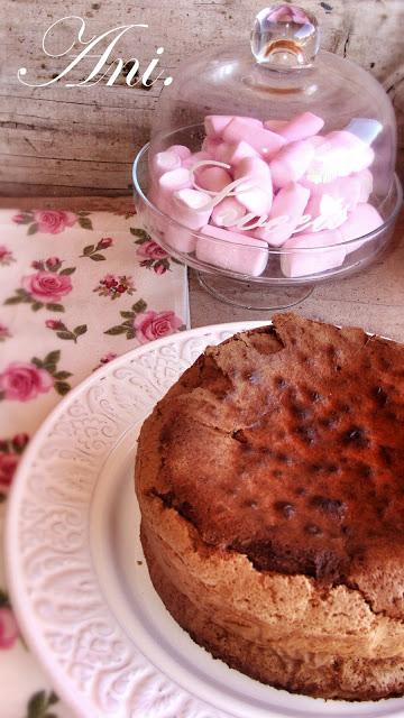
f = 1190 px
the pink marshmallow seen at [232, 251] - width: 0.020 m
longest extent of the glass cake stand base: 0.063 m
longest side of the marshmallow pile: 0.120 m
object width the glass dome knob seen at [285, 37]: 0.038 m
camera depth of the marshmallow pile: 0.653 m
the pink marshmallow seen at [232, 251] longest dimension: 0.039 m
